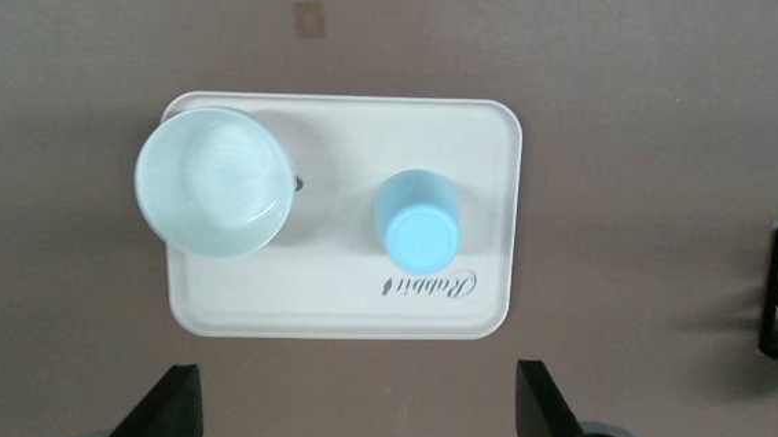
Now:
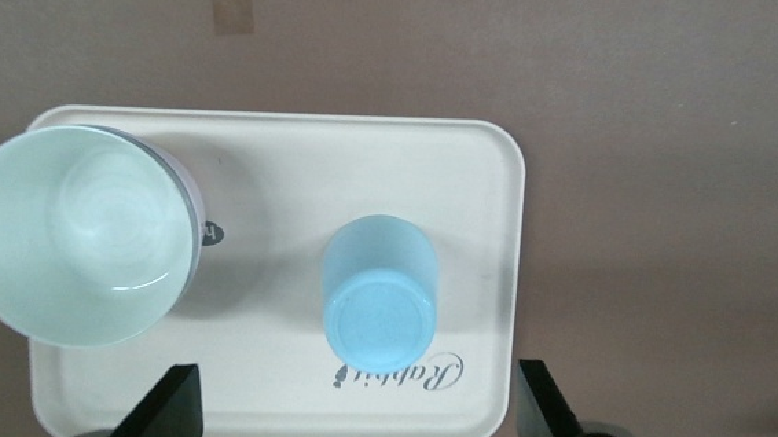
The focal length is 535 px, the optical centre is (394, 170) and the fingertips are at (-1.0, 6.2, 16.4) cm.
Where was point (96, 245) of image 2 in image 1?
[215, 191]
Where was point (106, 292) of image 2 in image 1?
[223, 224]
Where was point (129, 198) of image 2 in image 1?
[238, 158]
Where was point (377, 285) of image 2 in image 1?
[420, 214]
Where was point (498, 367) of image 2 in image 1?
[501, 281]
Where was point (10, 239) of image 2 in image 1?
[162, 188]
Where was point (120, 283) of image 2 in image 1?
[232, 218]
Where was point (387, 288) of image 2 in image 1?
[427, 216]
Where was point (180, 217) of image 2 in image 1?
[276, 171]
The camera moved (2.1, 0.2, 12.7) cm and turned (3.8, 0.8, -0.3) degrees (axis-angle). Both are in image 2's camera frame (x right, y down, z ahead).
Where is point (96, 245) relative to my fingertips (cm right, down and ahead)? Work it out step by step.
In image 1: (215, 191)
Lens distortion: small
Without the rotation = (215, 191) rotated by (-3.8, -0.8, 0.3) degrees = (206, 226)
Shift in x = 206 - 96 = 110 px
Pixels from centre = 206 - 394 = -188 px
Depth = (focal length × move right - pixels from centre × move ahead) / shift = (535 × 2.1 - (-188) × 12.7) / 110 = (1123.5 - (-2387.6)) / 110 = 3511.1 / 110 = 31.9 cm
Right of the camera = (x - centre x) × depth / focal length = (96 - 394) × 31.9 / 535 = -17.8 cm
Down from the camera = (y - centre y) × depth / focal length = (245 - 170) × 31.9 / 535 = 4.5 cm
Offset = (right, down, depth) - fingertips = (-17.8, 4.5, 31.9) - (-1.0, 6.2, 16.4) = (-16.8, -1.7, 15.5) cm
Is that point where the fingertips would close? no
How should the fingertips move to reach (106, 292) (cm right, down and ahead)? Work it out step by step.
In image 1: (223, 224)
Lens distortion: small
Without the rotation = (223, 224) rotated by (-3.8, -0.8, 0.3) degrees = (213, 260)
Shift in x = 213 - 106 = 107 px
Pixels from centre = 213 - 394 = -181 px
Depth = (focal length × move right - pixels from centre × move ahead) / shift = (535 × 2.1 - (-181) × 12.7) / 107 = (1123.5 - (-2298.7)) / 107 = 3422.2 / 107 = 32.0 cm
Right of the camera ≈ -17.4 cm
Down from the camera ≈ 7.3 cm
Offset = (right, down, depth) - fingertips = (-17.4, 7.3, 32.0) - (-1.0, 6.2, 16.4) = (-16.4, 1.1, 15.6) cm
Is that point where the fingertips would close? no
